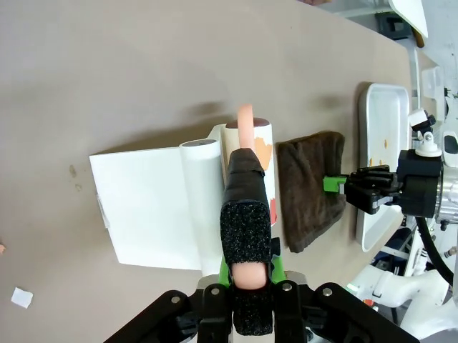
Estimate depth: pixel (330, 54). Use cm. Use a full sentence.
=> The scene depth at pixel (330, 54) is 36.0 centimeters.
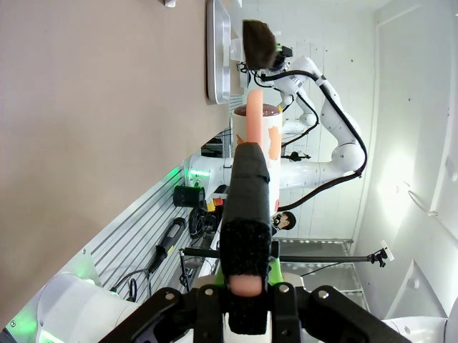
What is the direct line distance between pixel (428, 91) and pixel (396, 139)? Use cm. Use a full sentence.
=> The vector from pixel (428, 91) to pixel (396, 139) has a length of 90.3 centimeters.
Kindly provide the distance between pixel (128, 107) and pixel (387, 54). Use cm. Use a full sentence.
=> As the crow flies, pixel (128, 107) to pixel (387, 54) is 392.4 centimeters.
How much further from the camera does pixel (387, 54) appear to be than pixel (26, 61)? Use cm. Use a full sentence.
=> In this image, pixel (387, 54) is behind pixel (26, 61) by roughly 279.6 centimeters.
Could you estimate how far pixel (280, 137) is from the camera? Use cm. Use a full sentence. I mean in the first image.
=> In camera coordinates, pixel (280, 137) has a depth of 32.0 centimeters.
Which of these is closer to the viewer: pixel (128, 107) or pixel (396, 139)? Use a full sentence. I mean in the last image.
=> Looking at pixel (128, 107) and pixel (396, 139), what sits nearer the lens is pixel (128, 107).
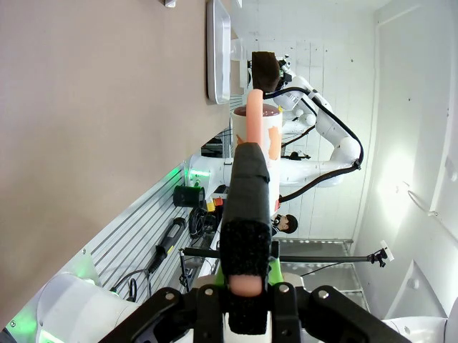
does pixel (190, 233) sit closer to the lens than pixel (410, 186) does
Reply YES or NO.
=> YES.
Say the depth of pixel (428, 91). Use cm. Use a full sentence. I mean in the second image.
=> The scene depth at pixel (428, 91) is 204.6 centimeters.
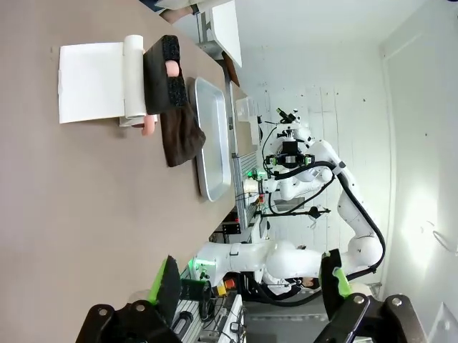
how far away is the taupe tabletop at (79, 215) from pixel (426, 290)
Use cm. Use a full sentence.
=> The straight-line distance between pixel (426, 290) and the taupe tabletop at (79, 215) is 325.8 centimeters.
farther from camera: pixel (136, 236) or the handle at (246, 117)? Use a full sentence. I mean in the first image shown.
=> As for pixel (136, 236) and the handle at (246, 117), the farther away is pixel (136, 236).
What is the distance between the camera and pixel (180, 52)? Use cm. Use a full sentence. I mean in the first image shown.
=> The depth of pixel (180, 52) is 22.3 centimeters.
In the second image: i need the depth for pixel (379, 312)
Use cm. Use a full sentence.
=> In camera coordinates, pixel (379, 312) has a depth of 260.0 centimeters.
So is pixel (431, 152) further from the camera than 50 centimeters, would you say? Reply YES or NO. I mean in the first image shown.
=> NO.
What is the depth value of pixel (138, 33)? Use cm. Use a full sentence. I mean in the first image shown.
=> Relative to the camera, pixel (138, 33) sits at a depth of 19.6 centimeters.
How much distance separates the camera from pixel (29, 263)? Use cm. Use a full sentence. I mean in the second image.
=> Pixel (29, 263) lies at roughly 17.5 centimeters from the camera.
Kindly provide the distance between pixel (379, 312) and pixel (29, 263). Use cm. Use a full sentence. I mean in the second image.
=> The estimated distance from pixel (29, 263) to pixel (379, 312) is 362.4 centimeters.
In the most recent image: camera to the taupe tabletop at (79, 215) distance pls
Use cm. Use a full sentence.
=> Looking through the camera, the taupe tabletop at (79, 215) is about 29.5 centimeters away.
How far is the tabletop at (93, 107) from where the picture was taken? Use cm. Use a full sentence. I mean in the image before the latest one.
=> Along the camera's viewing axis, the tabletop at (93, 107) is 26.5 centimeters out.
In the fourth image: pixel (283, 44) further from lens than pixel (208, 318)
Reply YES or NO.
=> YES.
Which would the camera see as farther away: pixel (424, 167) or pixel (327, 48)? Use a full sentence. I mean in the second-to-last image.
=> Of pixel (424, 167) and pixel (327, 48), the one with the larger depth is pixel (327, 48).
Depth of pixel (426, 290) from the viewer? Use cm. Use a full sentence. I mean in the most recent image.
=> The distance between the lens and pixel (426, 290) is 210.3 centimeters.
